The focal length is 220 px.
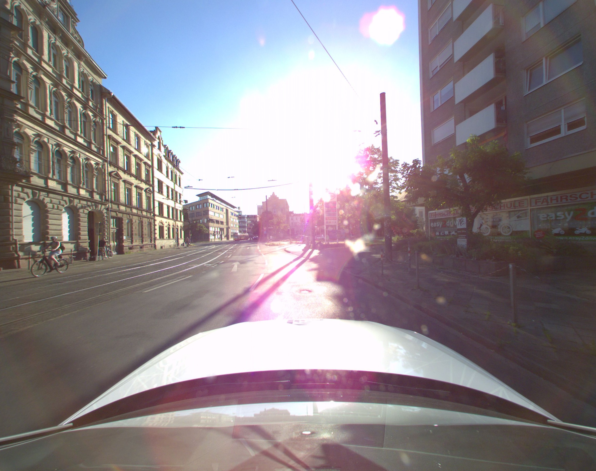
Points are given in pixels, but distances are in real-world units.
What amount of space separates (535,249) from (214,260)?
664 inches

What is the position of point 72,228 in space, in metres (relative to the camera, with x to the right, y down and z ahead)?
(-17.80, -0.39, 17.29)

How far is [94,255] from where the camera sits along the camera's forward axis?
67.7ft

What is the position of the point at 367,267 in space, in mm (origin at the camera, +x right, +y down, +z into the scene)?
(3001, 1509, 10243)

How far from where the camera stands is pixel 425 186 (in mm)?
10907

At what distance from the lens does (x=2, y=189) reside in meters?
12.2

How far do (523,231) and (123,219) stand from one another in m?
33.5

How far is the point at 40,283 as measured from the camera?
9230mm

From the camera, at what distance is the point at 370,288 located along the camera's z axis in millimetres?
6750

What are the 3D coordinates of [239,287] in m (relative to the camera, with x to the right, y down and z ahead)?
(-1.94, 1.63, 6.91)

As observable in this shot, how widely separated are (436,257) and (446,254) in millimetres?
434

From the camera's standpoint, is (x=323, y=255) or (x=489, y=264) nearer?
(x=489, y=264)

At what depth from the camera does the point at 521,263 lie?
680 centimetres

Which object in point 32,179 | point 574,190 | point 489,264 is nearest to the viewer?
point 489,264

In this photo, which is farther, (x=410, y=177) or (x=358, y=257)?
(x=358, y=257)

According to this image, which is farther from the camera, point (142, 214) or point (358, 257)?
point (142, 214)

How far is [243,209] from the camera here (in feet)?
96.9

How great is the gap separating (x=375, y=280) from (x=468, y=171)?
20.4 feet

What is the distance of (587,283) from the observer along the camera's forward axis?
17.4 feet

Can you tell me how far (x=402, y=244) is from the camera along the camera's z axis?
11924 millimetres

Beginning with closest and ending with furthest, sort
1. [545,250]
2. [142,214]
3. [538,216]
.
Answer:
[545,250]
[538,216]
[142,214]

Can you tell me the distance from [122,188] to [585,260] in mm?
33947

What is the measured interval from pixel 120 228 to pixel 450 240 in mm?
29339
